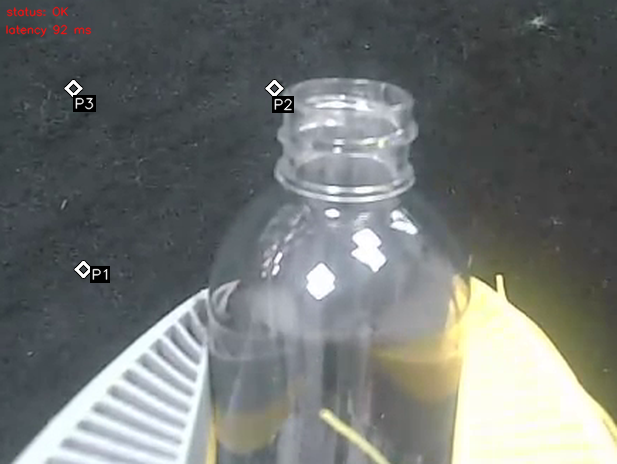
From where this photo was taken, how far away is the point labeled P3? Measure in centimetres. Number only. 21.3
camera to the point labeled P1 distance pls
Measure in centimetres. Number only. 19.4
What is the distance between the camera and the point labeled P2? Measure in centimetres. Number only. 22.5
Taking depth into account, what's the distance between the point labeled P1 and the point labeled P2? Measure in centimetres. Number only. 8.7
